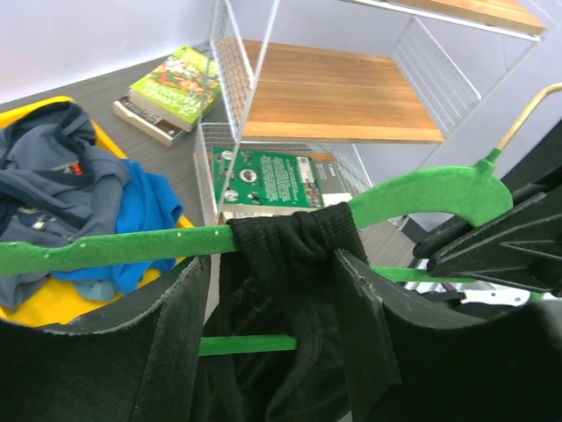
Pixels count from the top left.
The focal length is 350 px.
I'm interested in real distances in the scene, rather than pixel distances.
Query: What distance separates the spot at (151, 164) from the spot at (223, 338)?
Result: about 0.531 metres
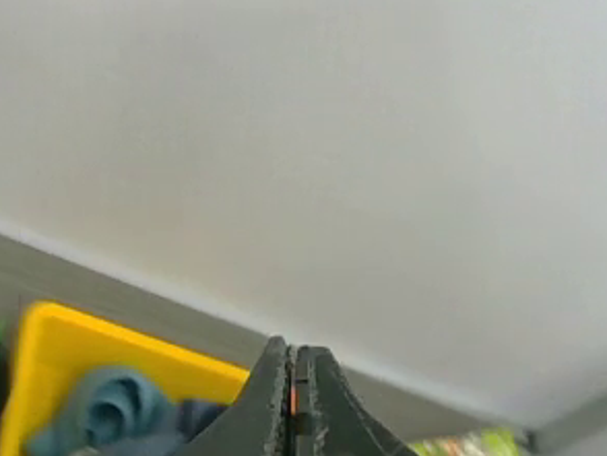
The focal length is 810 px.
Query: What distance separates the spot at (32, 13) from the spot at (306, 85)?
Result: about 0.188 metres
